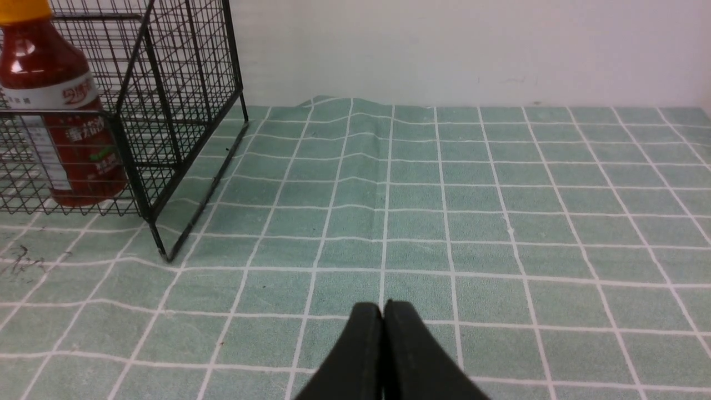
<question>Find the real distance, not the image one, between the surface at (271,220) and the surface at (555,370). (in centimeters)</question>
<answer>23.4</answer>
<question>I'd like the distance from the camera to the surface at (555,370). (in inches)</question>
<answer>11.4</answer>
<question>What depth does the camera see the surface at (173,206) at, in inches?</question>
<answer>16.6</answer>
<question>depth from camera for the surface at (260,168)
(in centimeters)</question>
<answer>47.2</answer>
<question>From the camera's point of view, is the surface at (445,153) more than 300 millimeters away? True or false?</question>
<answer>true</answer>
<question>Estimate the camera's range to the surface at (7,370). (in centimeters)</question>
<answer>29.3</answer>
